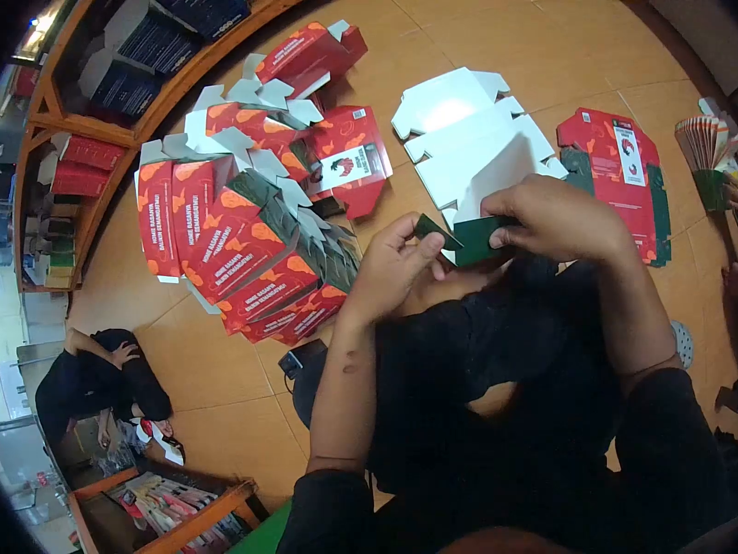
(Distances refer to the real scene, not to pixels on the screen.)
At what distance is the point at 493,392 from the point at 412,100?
659 millimetres

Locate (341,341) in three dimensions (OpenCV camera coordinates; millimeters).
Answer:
(-30, 70, 299)

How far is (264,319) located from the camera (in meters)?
0.443

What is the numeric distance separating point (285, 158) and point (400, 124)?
0.966ft

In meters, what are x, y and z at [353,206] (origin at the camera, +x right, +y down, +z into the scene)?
(-0.030, -0.136, 0.538)

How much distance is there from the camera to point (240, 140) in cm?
38.4

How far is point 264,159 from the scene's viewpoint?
405 millimetres

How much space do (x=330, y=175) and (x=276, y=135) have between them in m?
0.154

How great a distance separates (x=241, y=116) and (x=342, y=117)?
22.9cm

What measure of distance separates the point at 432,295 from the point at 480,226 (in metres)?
0.293

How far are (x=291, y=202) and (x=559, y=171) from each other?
51.8cm

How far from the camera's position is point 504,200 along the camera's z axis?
8.94 inches

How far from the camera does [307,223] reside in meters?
0.483

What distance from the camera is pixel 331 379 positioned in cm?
31.6

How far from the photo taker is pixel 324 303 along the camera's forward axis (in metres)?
0.454

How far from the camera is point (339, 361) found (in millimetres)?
306

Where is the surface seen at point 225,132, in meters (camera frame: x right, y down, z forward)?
(-0.241, -0.238, 0.383)

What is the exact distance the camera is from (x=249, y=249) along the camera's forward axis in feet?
1.172
